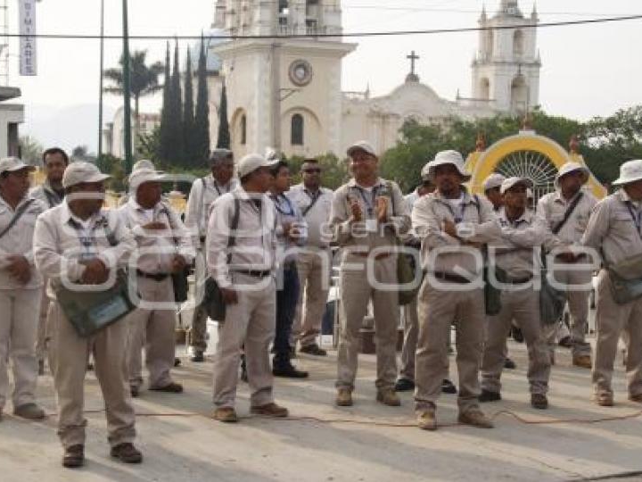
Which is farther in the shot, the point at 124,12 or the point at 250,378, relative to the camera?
the point at 124,12

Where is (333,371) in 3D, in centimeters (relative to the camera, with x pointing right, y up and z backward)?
(11, -121, -1131)

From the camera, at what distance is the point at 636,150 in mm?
68945

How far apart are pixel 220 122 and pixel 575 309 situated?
66.7m

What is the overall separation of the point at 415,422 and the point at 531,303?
1.46 meters

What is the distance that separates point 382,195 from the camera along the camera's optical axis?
369 inches

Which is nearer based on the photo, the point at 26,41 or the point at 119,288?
the point at 119,288

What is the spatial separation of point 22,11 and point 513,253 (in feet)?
90.6

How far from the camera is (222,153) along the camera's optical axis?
11142 mm

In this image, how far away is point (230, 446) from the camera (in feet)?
26.9

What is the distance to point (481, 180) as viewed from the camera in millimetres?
24712

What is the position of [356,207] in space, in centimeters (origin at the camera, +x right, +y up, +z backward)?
(27, 25, -926)

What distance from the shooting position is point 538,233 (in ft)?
31.5

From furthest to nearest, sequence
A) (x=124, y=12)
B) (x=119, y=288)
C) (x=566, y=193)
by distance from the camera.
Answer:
(x=124, y=12) > (x=566, y=193) > (x=119, y=288)

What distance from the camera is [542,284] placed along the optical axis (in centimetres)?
1003

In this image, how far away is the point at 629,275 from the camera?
977 cm

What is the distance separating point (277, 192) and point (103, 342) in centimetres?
334

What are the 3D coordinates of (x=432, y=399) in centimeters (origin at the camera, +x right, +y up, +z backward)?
(81, -116, -894)

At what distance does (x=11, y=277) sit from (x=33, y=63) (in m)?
26.8

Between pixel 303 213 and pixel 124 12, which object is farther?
pixel 124 12

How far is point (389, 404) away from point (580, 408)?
1.56 m

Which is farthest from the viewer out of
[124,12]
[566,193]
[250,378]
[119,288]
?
[124,12]

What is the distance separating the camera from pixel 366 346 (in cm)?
1261
